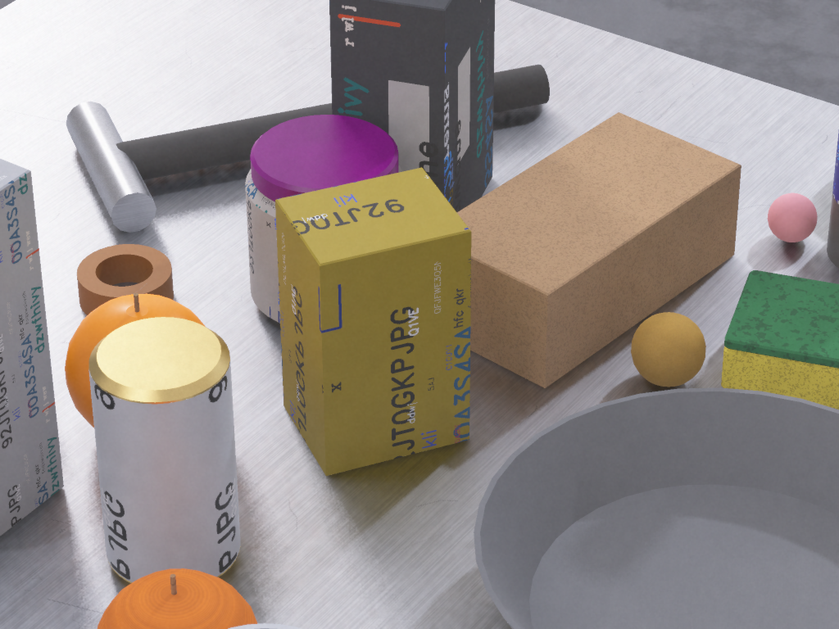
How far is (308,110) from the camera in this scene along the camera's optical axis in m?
1.601

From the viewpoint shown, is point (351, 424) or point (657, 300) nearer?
point (351, 424)

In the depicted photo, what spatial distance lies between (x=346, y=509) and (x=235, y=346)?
0.504 ft

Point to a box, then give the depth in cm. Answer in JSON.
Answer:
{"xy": [594, 244], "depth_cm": 141.5}

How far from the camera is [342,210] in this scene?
1316 millimetres

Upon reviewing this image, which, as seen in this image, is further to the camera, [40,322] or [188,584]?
[40,322]

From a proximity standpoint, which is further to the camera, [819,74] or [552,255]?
[819,74]

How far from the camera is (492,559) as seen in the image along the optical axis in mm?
1245

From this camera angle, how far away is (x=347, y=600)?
1.274 m

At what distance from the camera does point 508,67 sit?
66.69 inches

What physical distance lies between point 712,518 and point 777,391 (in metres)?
0.111

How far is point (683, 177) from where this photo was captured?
1470 millimetres

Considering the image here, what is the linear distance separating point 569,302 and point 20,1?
54.8cm

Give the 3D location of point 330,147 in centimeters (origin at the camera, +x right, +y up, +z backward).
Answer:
(-4.8, 9.1, -143.4)

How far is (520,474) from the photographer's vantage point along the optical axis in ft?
4.242

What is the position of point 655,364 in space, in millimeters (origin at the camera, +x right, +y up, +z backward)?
(124, -27, -1392)

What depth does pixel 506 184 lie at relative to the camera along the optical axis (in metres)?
1.464

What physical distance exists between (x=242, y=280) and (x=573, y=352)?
0.202 metres
